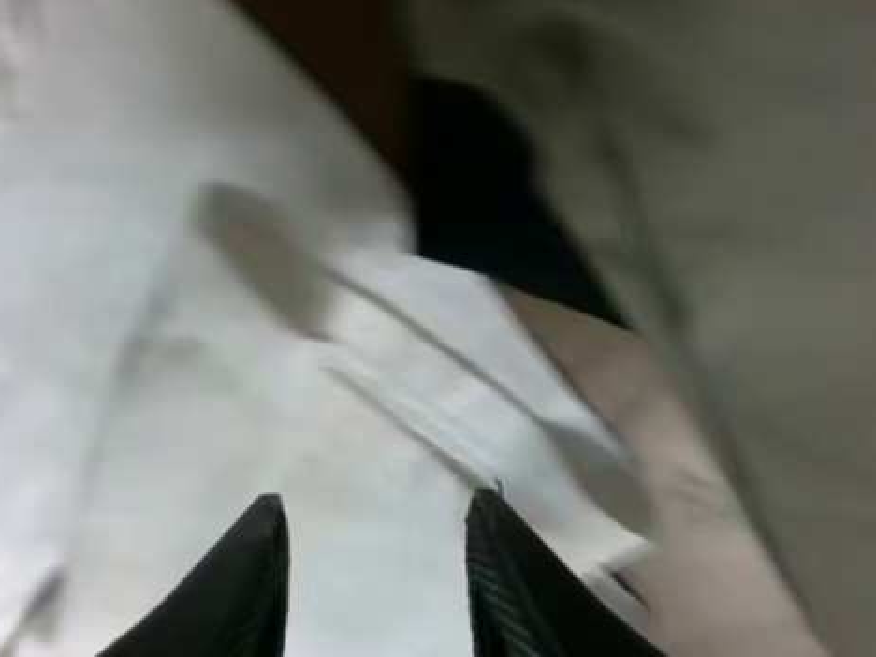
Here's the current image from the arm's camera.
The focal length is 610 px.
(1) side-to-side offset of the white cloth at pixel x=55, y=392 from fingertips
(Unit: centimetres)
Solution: left by 9.4
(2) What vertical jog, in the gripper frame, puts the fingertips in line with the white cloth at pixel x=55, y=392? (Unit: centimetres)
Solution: down by 2.2
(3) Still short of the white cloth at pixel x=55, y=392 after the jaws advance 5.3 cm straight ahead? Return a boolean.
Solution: true
